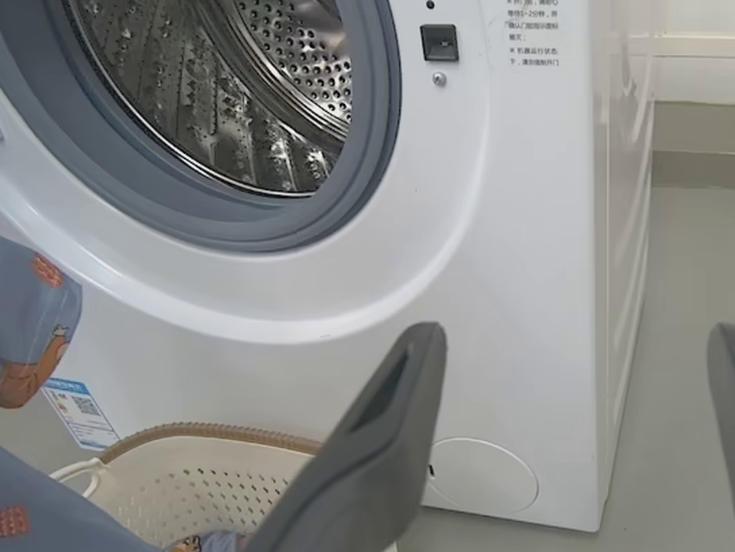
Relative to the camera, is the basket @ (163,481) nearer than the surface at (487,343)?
no
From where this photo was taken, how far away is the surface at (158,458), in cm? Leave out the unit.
65.3
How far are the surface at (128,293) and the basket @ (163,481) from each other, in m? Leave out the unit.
0.169
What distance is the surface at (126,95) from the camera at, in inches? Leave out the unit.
24.9
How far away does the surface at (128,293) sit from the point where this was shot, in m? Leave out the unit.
0.630
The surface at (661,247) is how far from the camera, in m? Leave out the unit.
0.942
